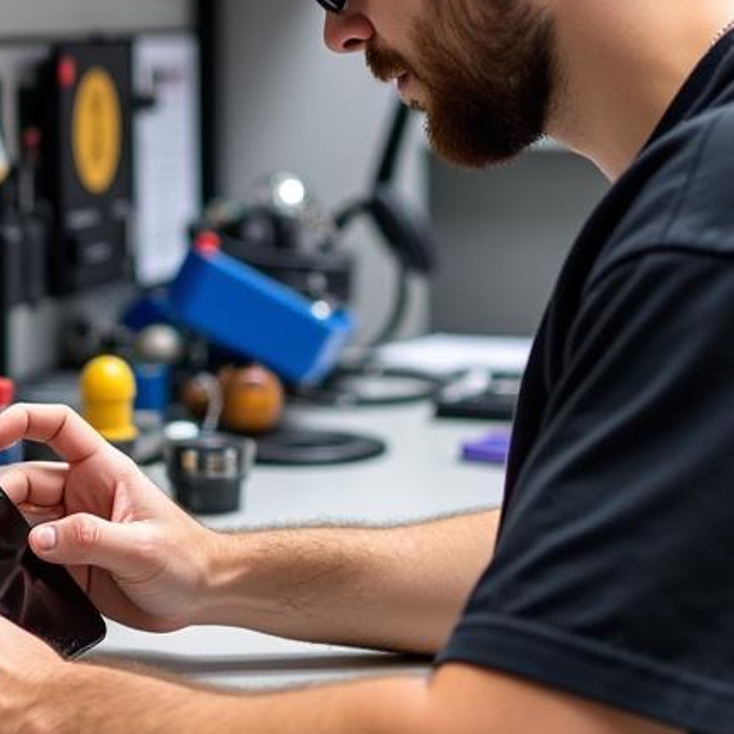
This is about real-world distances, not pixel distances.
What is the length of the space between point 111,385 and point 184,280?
0.38 meters

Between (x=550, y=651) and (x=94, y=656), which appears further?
(x=94, y=656)

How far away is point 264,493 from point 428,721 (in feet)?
3.71

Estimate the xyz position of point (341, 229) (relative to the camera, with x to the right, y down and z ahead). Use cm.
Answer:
(-4, -20, 299)

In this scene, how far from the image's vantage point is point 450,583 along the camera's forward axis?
150 cm

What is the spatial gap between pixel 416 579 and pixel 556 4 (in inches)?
17.9

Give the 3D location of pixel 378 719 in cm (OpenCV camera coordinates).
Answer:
(1, 17, 103)

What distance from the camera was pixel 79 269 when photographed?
2.58m

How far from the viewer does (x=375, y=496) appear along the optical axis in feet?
6.95

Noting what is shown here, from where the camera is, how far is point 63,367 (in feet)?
8.74

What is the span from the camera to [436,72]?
1.32m

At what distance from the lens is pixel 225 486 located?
2.00m

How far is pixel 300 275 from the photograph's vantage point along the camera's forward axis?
8.67ft

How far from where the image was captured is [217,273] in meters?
2.47

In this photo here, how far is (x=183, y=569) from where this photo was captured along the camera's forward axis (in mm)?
1482

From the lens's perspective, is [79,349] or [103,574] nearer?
[103,574]

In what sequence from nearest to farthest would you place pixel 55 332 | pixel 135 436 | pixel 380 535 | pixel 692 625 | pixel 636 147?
1. pixel 692 625
2. pixel 636 147
3. pixel 380 535
4. pixel 135 436
5. pixel 55 332

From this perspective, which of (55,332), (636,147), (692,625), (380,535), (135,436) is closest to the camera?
(692,625)

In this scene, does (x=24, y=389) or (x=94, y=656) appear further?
(x=24, y=389)

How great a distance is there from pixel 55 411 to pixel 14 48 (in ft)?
3.54

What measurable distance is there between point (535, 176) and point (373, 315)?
45 cm

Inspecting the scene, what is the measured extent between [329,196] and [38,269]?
948 mm

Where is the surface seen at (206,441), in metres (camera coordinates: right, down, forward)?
(-0.15, 0.07, 2.01)
